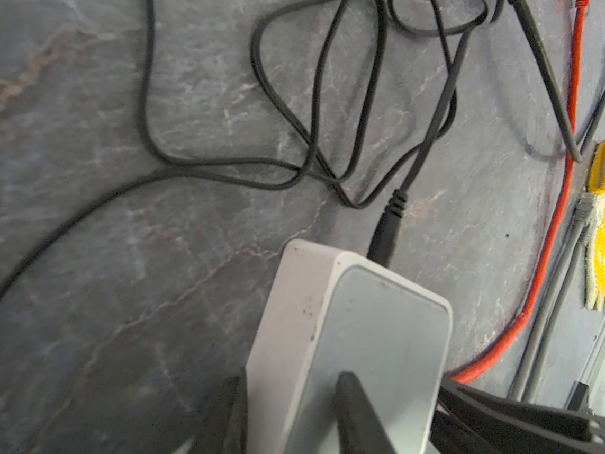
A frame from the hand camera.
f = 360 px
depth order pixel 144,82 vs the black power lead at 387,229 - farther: The black power lead at 387,229.
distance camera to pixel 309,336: 9 centimetres.
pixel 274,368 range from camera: 9 centimetres.
